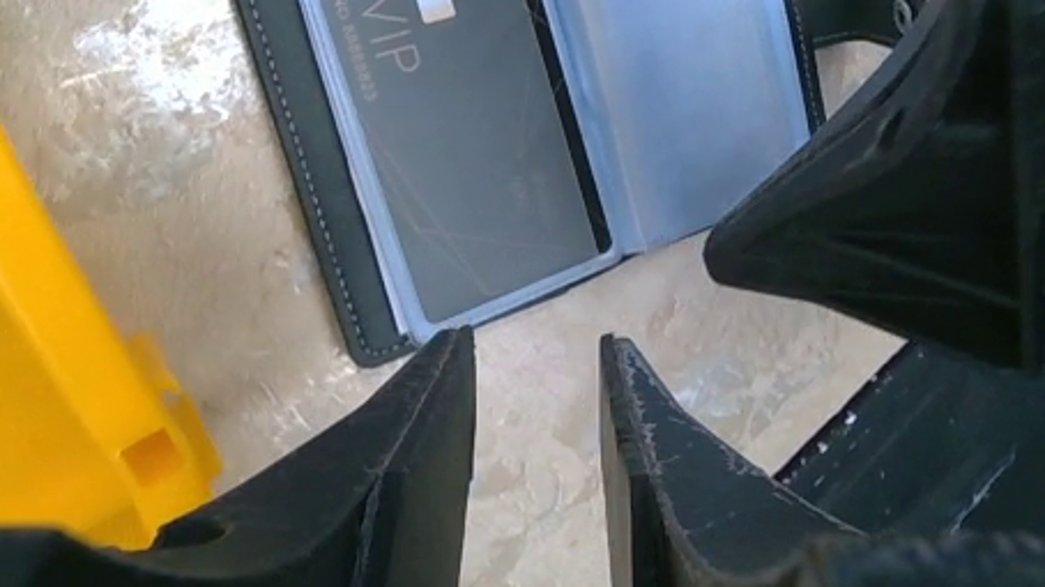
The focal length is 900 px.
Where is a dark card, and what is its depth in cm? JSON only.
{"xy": [443, 42], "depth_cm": 21.4}
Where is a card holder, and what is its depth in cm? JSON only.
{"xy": [530, 84], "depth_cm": 22.5}
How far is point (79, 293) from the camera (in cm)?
12.5
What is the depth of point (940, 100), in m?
0.149
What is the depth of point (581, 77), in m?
0.232
